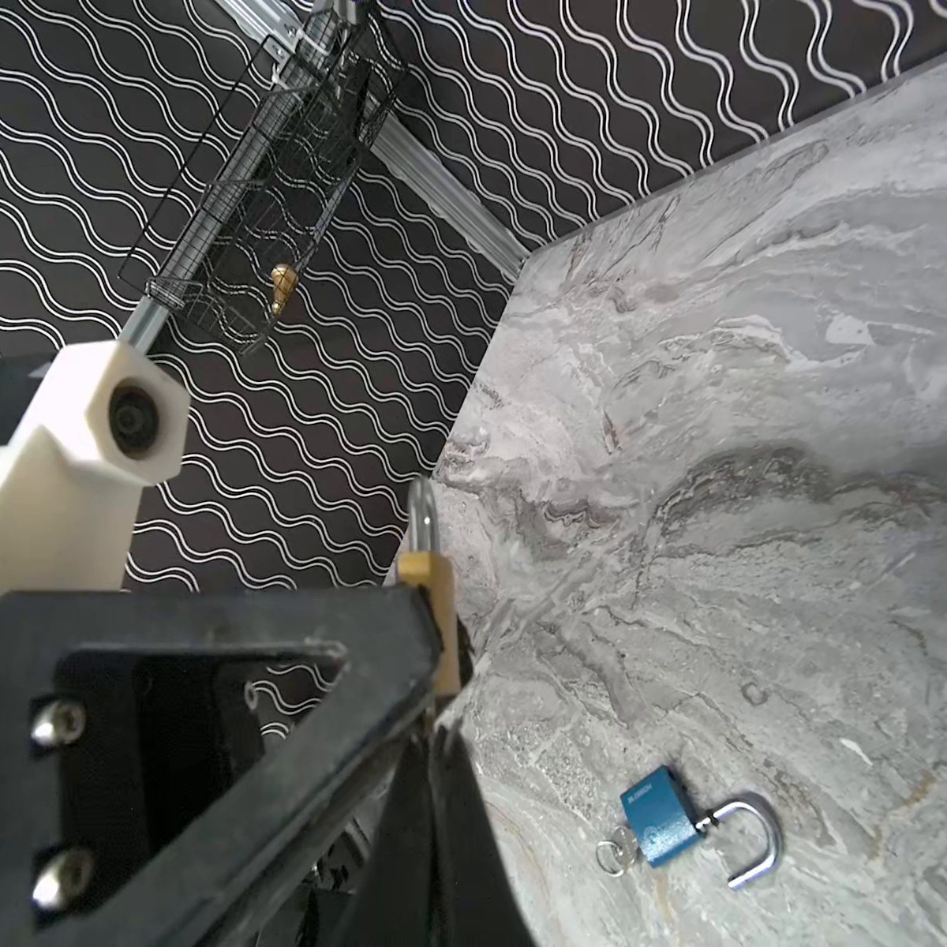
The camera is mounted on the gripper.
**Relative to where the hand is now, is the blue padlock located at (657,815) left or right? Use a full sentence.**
Relative to my fingers, the blue padlock located at (657,815) is on my right.

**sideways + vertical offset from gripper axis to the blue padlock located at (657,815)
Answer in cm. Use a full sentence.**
To center the blue padlock located at (657,815) on the tool axis, the gripper moves 13.0 cm to the right and 21.7 cm down.

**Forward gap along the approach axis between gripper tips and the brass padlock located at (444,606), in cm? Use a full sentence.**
Only counting the approach direction, the brass padlock located at (444,606) is forward of the fingertip plane by 1.8 cm.

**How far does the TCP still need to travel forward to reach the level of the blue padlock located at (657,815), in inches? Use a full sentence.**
Measured along the approach axis, the fingertips are short of the blue padlock located at (657,815) by 4.8 in.

